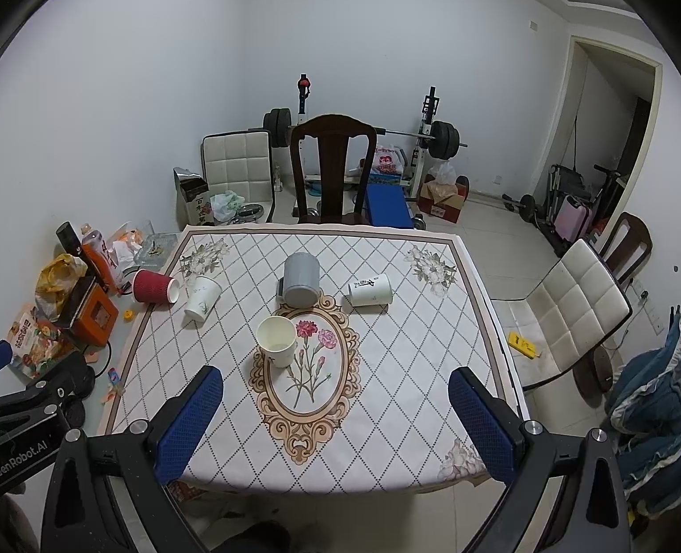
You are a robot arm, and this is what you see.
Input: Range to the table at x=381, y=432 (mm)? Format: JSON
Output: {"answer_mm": 420}
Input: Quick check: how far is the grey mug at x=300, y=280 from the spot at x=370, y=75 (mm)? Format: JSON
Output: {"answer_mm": 1979}
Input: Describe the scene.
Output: A table with a patterned cloth holds several cups and a grey mug, with two black gripper arms in the foreground. Chairs stand around the table, and assorted items are piled along its left side. A barbell on a rack is by the back wall, and a doorway is on the right.
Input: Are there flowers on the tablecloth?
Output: Yes, printed flowers.
